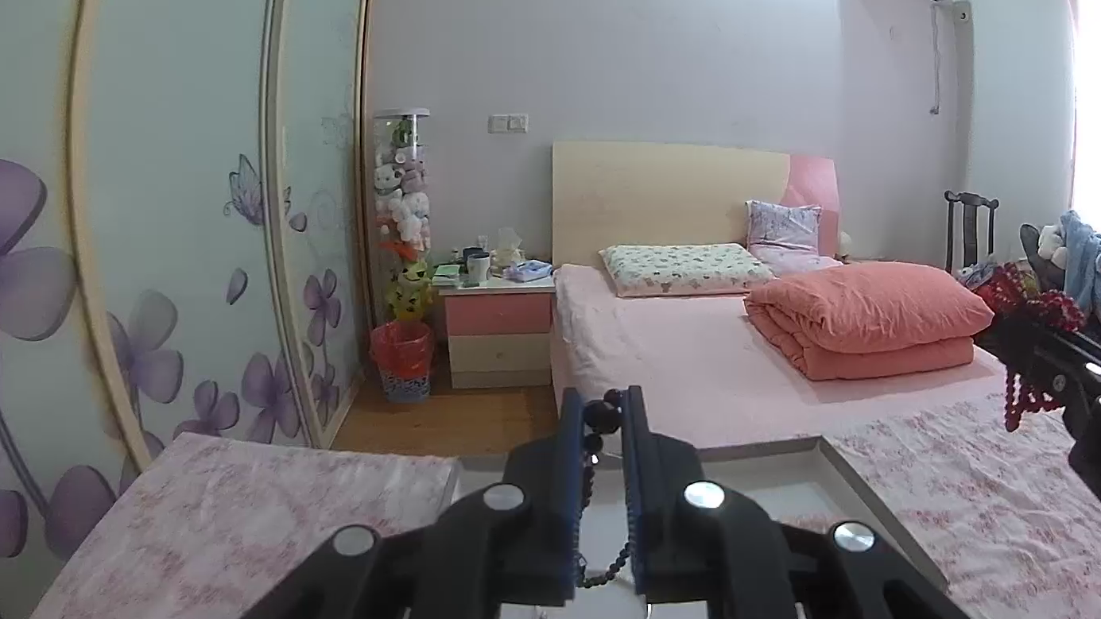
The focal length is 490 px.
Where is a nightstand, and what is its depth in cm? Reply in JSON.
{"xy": [495, 322], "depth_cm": 194.5}
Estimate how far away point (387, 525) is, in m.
0.320
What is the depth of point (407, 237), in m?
1.948
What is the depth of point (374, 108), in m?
1.978
